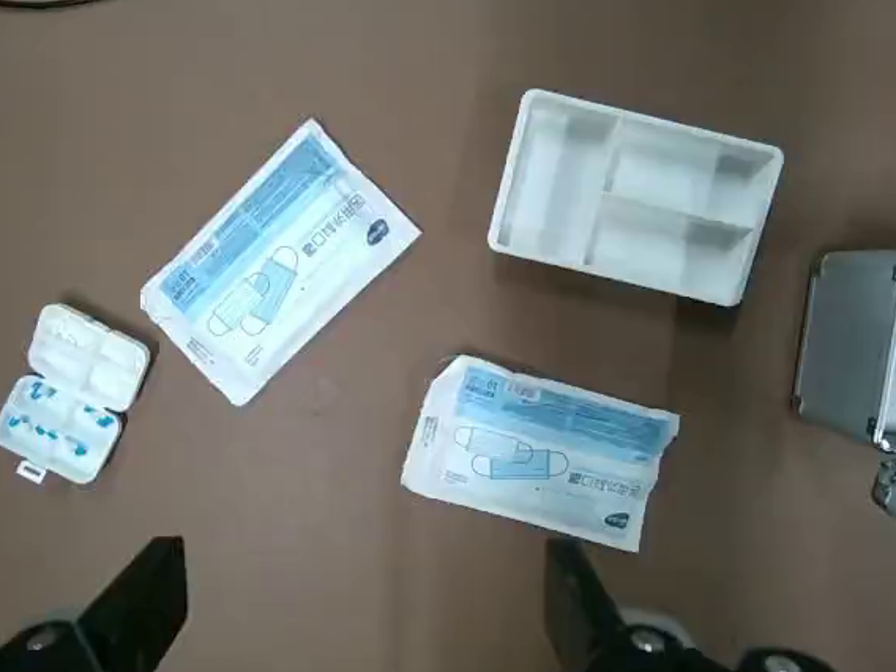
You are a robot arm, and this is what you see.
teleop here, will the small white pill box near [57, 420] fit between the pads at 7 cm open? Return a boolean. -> false
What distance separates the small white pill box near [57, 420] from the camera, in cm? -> I'd say 60.2 cm.
